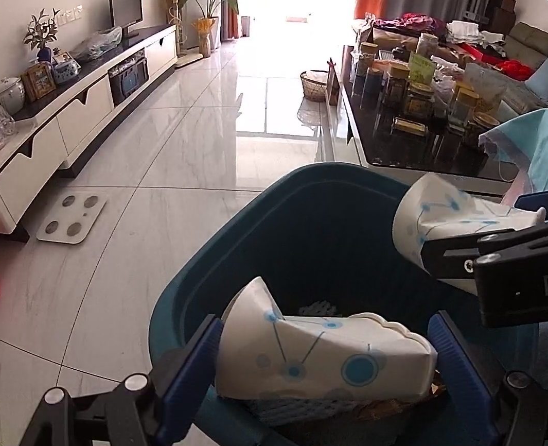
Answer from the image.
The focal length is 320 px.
Question: Roughly how far is the spot at 383,176 from the spot at 272,200 in the actual scene?
A: 7 inches
B: 3 inches
Answer: B

Question: Tell me the distance from the viewpoint to the spot at 257,427.
A: 4 inches
B: 2 inches
C: 8 inches
Answer: A

Question: Where along the depth axis is the spot at 272,200, counting from the camera?
A: 24 inches
B: 17 inches
C: 8 inches
D: 12 inches
Answer: C

